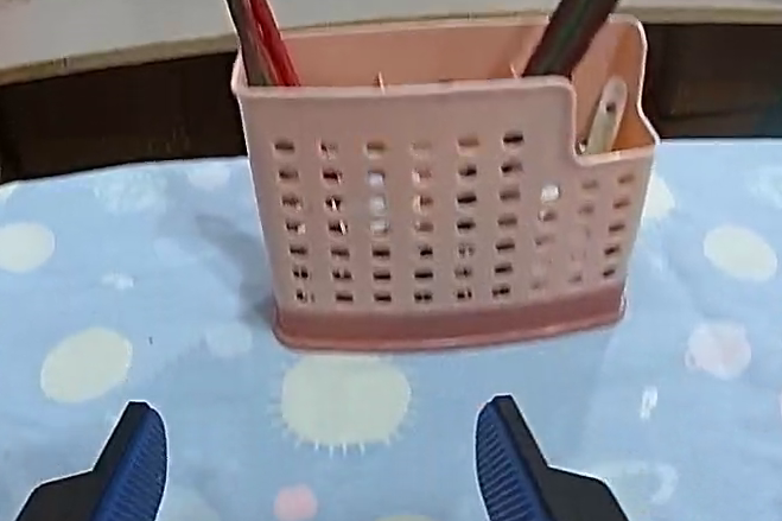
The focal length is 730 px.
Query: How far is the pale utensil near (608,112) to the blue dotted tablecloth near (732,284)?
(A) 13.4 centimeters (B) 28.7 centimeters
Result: A
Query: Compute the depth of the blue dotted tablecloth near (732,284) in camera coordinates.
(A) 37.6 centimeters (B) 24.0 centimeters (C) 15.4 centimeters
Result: A
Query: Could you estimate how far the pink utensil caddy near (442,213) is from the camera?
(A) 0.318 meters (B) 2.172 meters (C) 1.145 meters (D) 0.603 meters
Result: A
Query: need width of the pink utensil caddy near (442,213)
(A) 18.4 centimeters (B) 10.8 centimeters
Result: A
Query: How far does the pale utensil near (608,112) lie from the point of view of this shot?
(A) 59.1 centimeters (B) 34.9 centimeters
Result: B
